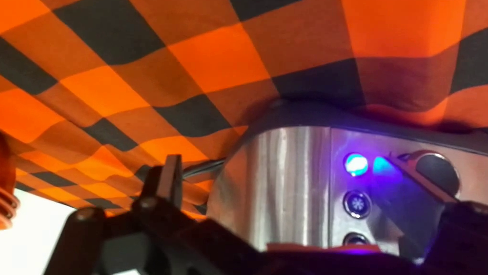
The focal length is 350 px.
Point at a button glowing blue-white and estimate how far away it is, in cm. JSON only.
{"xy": [356, 164], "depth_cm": 16.1}
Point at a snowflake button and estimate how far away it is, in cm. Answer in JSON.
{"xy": [356, 204], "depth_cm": 15.6}
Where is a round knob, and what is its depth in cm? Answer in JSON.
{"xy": [437, 172], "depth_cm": 15.7}
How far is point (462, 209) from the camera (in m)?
0.112
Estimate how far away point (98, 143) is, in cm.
27.1
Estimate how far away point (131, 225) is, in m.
0.112
